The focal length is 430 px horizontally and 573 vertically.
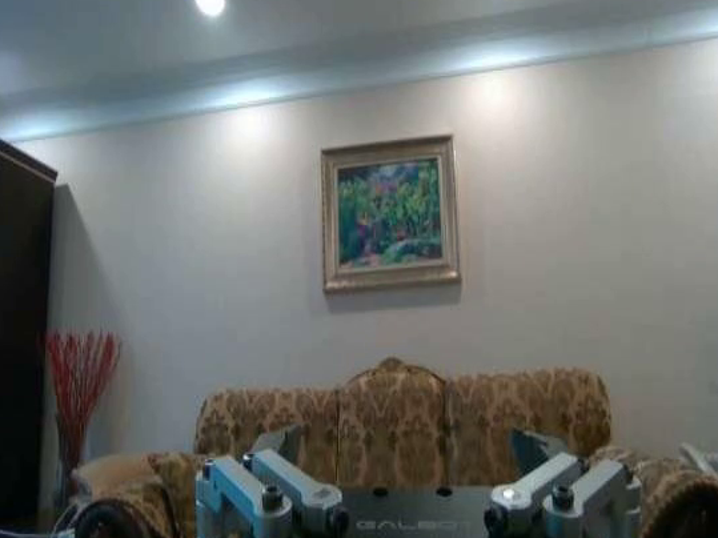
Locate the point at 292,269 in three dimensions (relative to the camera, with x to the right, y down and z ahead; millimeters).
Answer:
(-389, 6, 2554)

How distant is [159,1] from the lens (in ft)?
7.956

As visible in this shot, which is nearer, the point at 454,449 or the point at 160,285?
the point at 454,449

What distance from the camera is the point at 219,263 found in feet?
8.662

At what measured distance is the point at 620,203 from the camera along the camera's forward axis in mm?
2304

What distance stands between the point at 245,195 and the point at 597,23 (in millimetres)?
2193

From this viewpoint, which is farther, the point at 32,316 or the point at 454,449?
the point at 32,316

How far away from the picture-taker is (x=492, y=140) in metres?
2.485

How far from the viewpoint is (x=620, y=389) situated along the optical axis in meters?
2.160

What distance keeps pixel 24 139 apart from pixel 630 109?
383.2cm

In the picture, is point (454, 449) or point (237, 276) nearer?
point (454, 449)

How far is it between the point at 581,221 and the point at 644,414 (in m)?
0.822

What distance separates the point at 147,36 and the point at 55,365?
1.498m

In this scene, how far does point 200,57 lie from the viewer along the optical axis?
9.064 ft

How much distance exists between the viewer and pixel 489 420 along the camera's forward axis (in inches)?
76.11

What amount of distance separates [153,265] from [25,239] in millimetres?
725

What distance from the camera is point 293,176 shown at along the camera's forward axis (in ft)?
8.696

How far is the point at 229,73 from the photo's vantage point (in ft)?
9.146

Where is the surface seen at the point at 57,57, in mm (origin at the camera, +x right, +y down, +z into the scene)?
(-1817, -953, 2731)

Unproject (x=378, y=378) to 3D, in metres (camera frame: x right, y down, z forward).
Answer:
(0.099, 0.413, 2.142)

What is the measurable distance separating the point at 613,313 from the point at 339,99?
1.814 m
